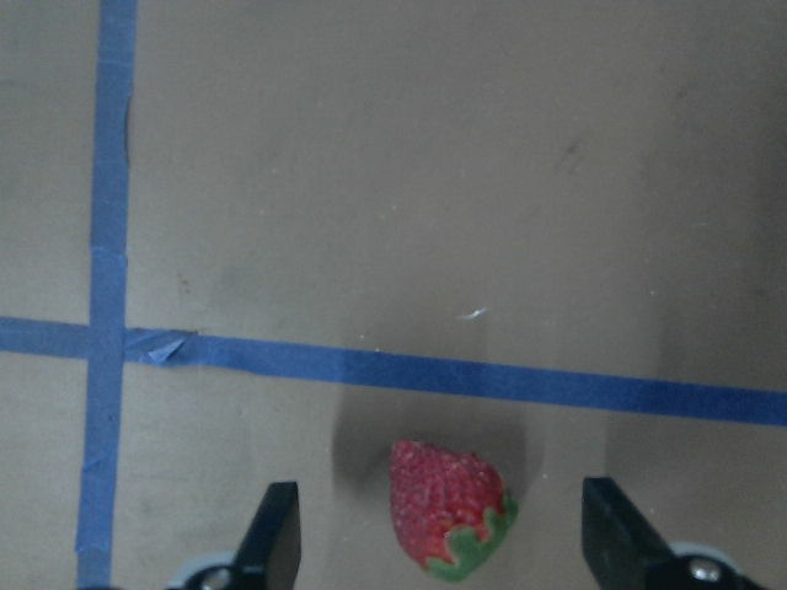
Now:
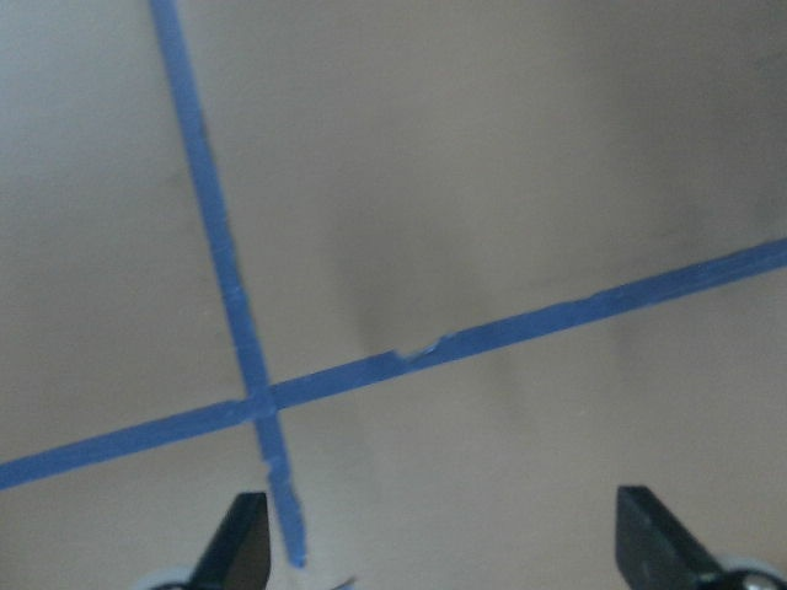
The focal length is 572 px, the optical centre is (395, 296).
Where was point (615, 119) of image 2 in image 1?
out of view
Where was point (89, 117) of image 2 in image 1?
out of view
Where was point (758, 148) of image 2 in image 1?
out of view
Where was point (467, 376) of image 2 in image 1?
out of view
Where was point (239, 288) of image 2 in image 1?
out of view
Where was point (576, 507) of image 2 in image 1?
out of view
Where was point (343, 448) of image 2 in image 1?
out of view
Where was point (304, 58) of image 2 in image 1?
out of view
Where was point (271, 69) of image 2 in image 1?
out of view
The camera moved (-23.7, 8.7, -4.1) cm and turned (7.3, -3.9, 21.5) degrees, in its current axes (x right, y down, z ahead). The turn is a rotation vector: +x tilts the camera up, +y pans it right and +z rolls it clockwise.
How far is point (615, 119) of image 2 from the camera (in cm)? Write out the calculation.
Same point in image 1: out of view, so can't triangulate
Depth ≈ 20.8 cm
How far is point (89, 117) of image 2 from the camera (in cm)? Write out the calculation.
Same point in image 1: out of view, so can't triangulate
Depth ≈ 21.8 cm
